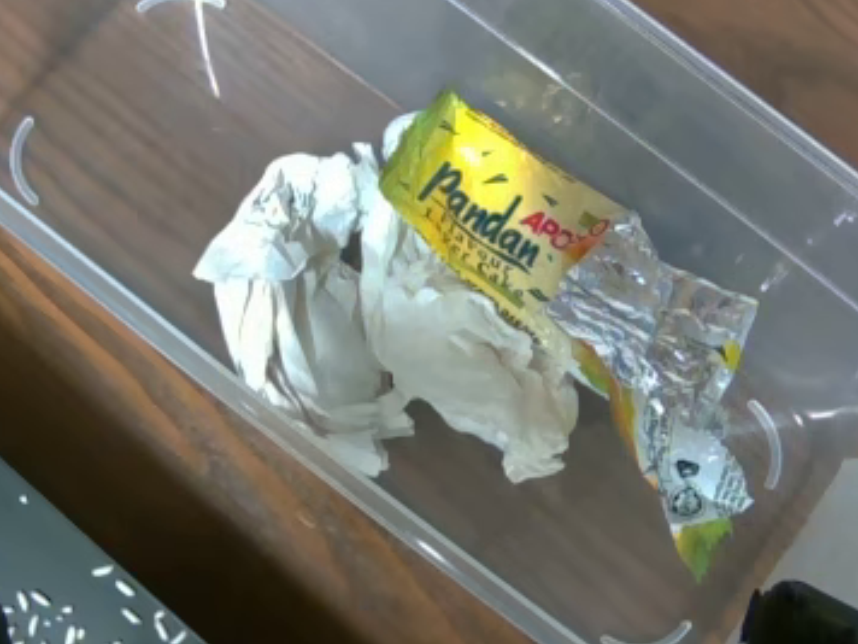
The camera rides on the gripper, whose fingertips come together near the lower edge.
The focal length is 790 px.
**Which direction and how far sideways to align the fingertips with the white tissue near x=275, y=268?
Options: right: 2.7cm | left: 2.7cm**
left: 2.7cm

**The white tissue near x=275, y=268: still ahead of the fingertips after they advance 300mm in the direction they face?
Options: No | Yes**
No

